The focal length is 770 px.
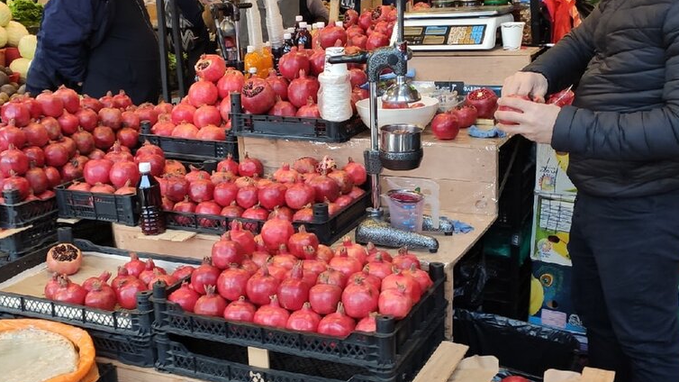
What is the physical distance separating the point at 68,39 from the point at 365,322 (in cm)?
325

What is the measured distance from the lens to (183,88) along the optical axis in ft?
16.2

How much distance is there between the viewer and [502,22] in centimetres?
373

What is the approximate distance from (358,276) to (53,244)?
1540 mm

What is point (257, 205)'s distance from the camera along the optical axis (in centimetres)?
279

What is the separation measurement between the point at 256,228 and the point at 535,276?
1507mm

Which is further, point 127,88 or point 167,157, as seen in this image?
point 127,88

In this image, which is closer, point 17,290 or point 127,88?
point 17,290

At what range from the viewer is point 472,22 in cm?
372

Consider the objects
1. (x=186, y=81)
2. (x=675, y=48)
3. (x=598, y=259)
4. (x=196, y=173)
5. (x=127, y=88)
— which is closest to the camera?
(x=675, y=48)

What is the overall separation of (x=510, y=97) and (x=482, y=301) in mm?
1626

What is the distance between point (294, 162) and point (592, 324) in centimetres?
128

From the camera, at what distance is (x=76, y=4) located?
14.6 feet

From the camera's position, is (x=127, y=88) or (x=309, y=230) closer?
(x=309, y=230)

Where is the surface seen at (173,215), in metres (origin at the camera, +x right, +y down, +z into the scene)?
(-0.63, 0.09, 2.91)

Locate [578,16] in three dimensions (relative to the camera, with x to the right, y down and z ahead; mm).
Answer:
(1325, -963, 4363)

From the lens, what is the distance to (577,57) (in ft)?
8.88

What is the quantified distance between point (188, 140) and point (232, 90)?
29 centimetres

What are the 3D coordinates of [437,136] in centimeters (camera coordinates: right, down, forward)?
(38, -21, 300)

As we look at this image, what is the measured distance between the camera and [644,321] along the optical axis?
2421mm

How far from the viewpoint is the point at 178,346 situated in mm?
2140

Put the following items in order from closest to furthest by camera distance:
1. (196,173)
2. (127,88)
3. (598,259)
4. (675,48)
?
(675,48) → (598,259) → (196,173) → (127,88)

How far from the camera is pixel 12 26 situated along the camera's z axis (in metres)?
7.20
